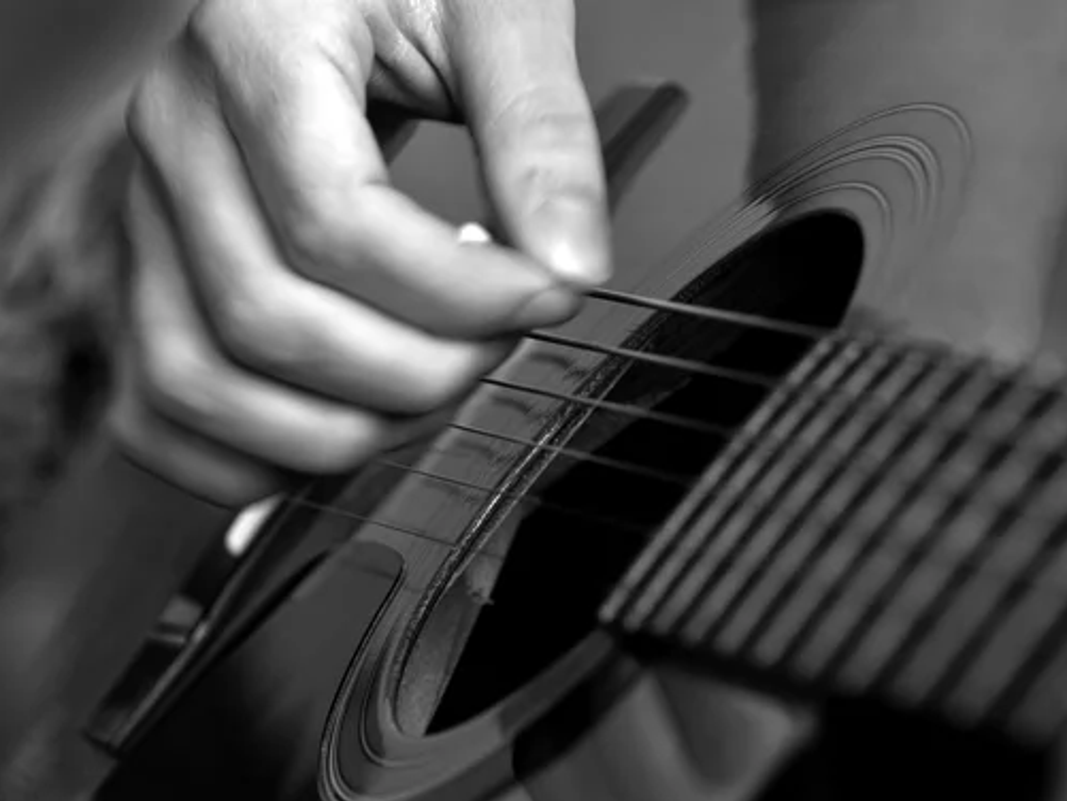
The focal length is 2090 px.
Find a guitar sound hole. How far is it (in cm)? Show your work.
Location: (627, 499)
Opposite edges: (414, 729), (840, 214)
Apparent size = √((840 − 414)² + (729 − 214)²) = 668 px
Real size ≈ 10.7 cm
Distance from the camera = focal length × real size / apparent size = 2090 × 10.7 / 668 = 33.5 cm
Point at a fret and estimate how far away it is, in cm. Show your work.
Location: (887, 520)
Opposite edges: (814, 669), (995, 386)
Apparent size = √((995 − 814)² + (669 − 386)²) = 336 px
Real size ≈ 4.4 cm
Distance from the camera = focal length × real size / apparent size = 2090 × 4.4 / 336 = 27.4 cm
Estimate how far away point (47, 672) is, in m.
0.386
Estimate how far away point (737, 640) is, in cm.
27.7
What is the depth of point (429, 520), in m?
0.347
